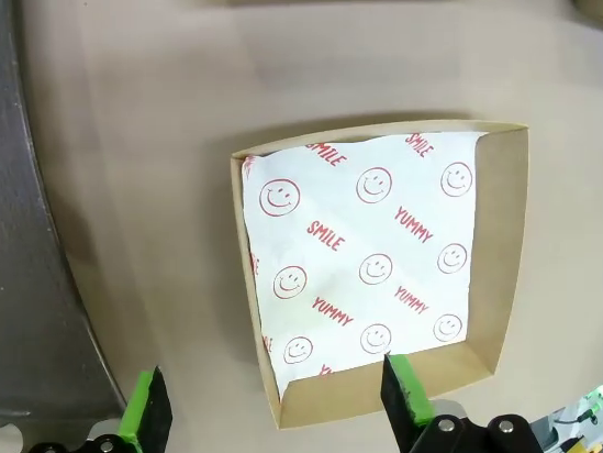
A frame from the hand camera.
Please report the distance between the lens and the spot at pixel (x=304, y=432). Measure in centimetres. 23.3 cm
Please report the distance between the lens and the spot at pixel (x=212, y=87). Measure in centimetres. 15.7 cm
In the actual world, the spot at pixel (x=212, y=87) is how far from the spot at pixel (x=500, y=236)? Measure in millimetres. 156 mm
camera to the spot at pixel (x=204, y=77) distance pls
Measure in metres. 0.155 m
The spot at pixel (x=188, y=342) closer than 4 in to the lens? no
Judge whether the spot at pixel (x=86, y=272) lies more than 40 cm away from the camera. no
